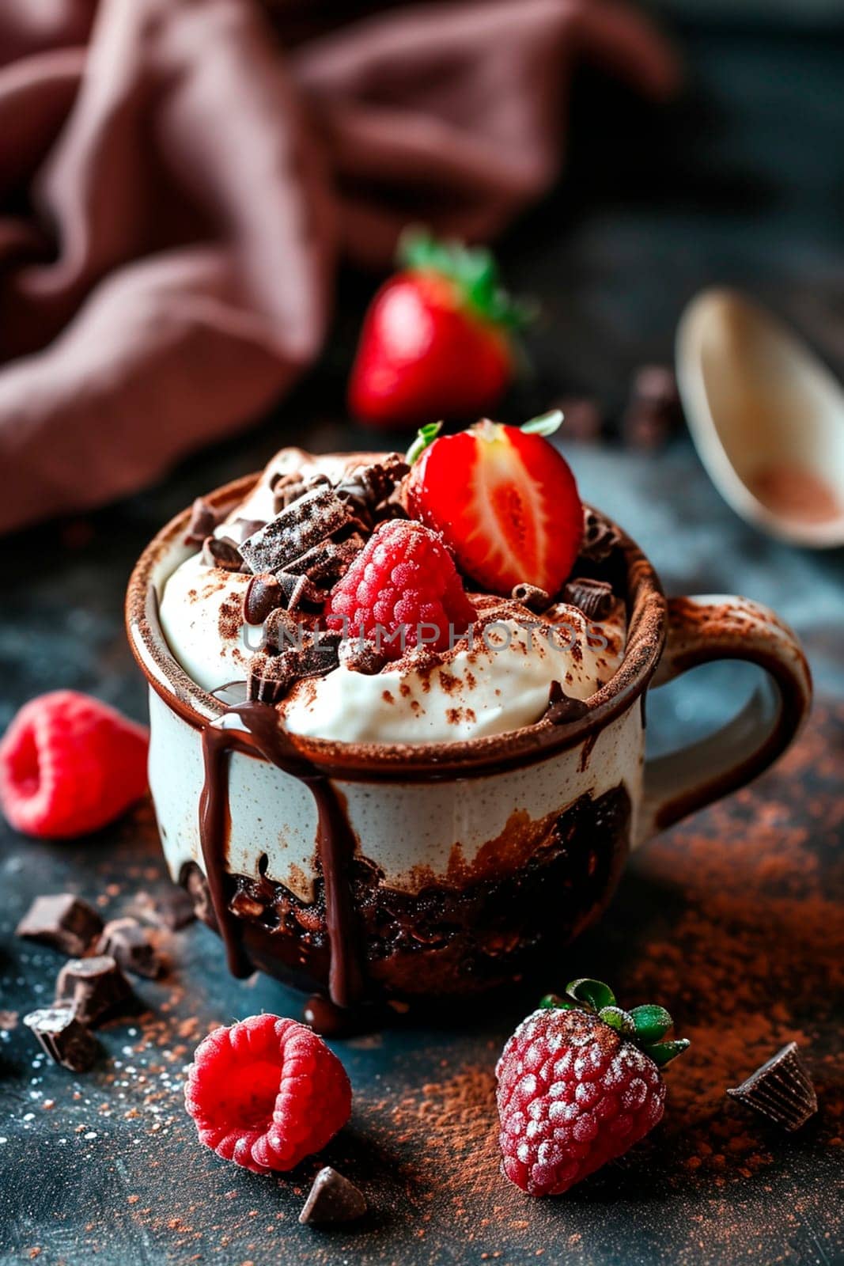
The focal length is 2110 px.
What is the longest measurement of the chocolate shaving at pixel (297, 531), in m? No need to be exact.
0.02
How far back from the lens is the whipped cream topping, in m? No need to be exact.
0.33
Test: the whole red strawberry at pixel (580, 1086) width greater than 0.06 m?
no
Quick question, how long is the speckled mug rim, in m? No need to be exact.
0.08
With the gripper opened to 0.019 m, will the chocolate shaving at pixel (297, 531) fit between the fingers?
yes
